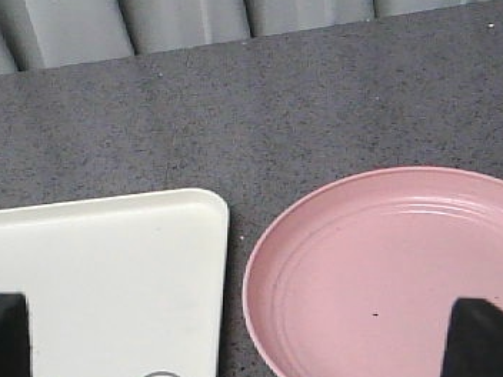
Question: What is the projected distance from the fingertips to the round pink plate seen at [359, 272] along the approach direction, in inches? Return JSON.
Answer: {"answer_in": 11.3}

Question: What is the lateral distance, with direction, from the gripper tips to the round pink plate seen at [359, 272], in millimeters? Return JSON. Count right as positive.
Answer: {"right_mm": 77}

